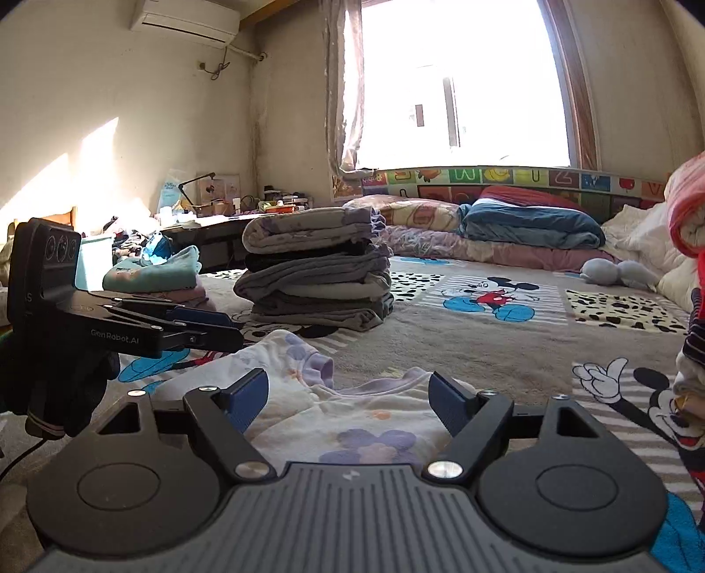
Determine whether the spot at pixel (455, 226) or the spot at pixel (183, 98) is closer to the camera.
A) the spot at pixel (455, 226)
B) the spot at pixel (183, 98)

A

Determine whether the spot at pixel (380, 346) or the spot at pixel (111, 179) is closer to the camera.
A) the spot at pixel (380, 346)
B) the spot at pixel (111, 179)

A

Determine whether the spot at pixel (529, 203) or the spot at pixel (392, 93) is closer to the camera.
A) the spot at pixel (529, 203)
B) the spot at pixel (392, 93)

A

